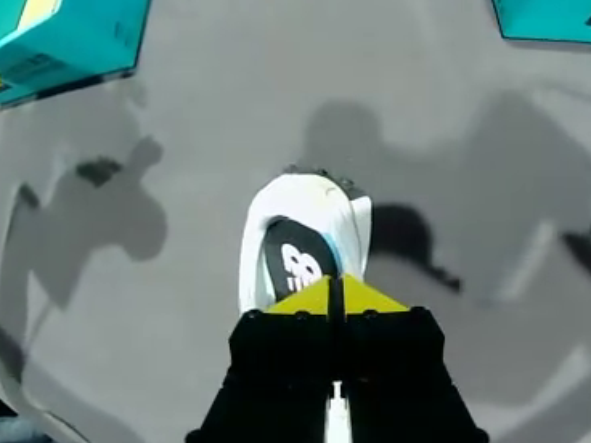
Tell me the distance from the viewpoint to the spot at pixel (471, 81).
0.264 m
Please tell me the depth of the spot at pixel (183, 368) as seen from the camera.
0.343 m
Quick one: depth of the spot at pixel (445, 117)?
0.273 m
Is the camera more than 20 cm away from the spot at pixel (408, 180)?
Yes
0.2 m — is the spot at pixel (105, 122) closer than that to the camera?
No
